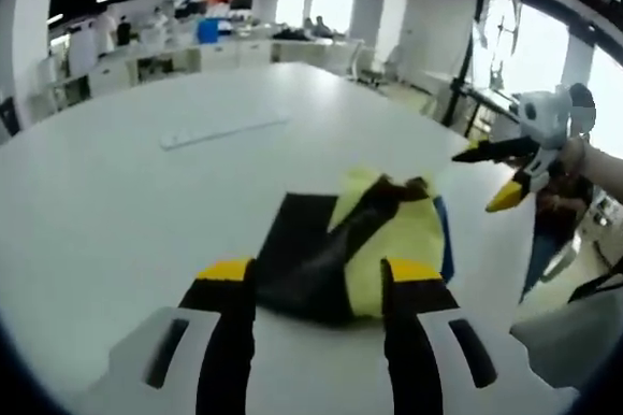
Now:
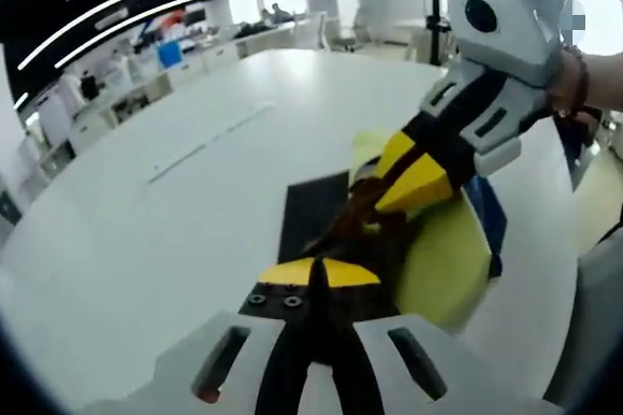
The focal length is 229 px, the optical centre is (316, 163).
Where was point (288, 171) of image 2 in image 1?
[289, 180]
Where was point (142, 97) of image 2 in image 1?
[167, 61]
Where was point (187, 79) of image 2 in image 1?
[217, 61]
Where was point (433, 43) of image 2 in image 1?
[451, 104]
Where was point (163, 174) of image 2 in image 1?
[180, 146]
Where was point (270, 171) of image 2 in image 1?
[274, 176]
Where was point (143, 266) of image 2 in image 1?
[143, 218]
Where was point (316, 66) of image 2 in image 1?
[339, 95]
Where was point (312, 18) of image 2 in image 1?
[349, 43]
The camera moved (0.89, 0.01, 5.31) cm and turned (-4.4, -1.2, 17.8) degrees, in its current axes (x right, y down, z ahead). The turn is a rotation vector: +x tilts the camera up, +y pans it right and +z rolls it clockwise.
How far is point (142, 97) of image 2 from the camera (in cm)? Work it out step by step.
Same point in image 1: (167, 61)
Lens distortion: too large to triangulate
Depth ≈ 327.1 cm
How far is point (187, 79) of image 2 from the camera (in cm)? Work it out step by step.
Same point in image 1: (217, 61)
Lens distortion: too large to triangulate
Depth ≈ 180.1 cm
